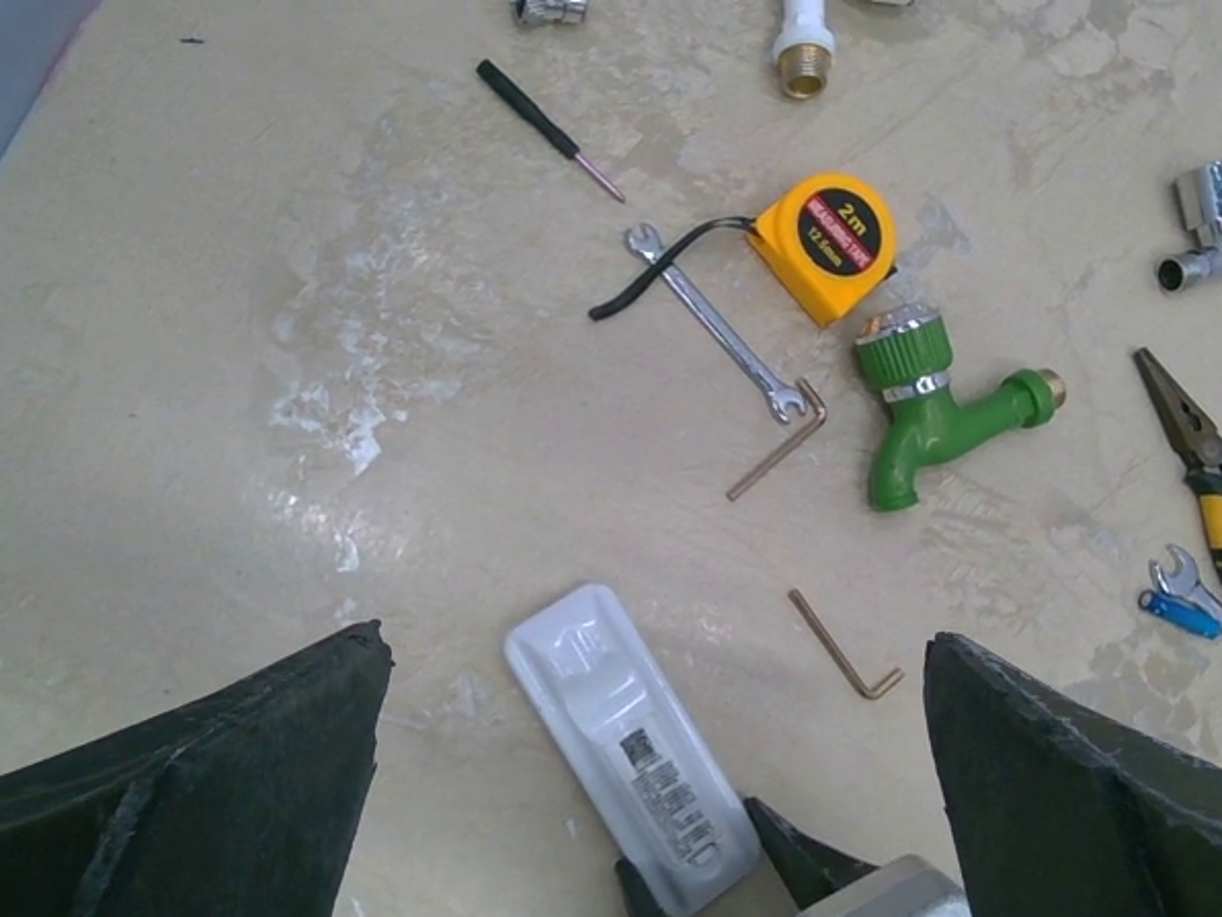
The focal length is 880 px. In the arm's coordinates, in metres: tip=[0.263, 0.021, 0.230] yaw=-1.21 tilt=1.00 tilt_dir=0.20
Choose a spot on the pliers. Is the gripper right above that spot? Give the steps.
Pliers: at (1218, 481)
Spot straight below the gripper: (549, 631)
Error right in the picture ≈ 0.326 m
Error up in the picture ≈ 0.074 m
Picture right, in the arm's axes = (cos(yaw), sin(yaw)) = (cos(-1.21), sin(-1.21)) = (0.353, -0.936)
Picture up, in the arm's axes = (-sin(yaw), cos(yaw)) = (0.936, 0.353)
Move = error right × picture right + error up × picture up = 0.326 × (0.353, -0.936) + 0.074 × (0.936, 0.353) = (0.184, -0.279) m
New position = tip + move = (0.263, 0.021) + (0.184, -0.279) = (0.447, -0.258) m
Distance to move = √(0.184² + (-0.279)²) = 0.334 m
Lined up (within 0.02 m)? 0.334 ≥ 0.02, so no
